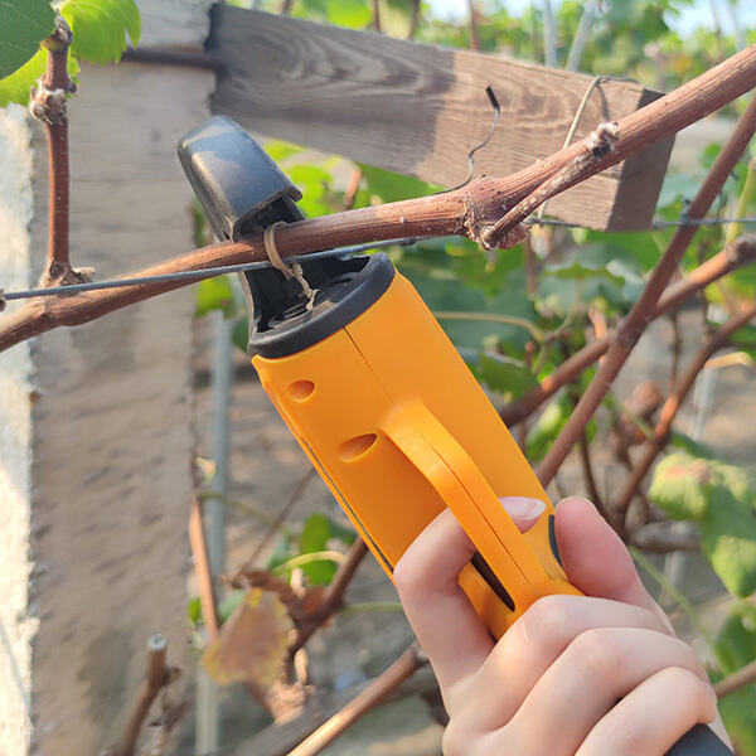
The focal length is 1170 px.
depth at the weathered wooden beam = 83.1 cm
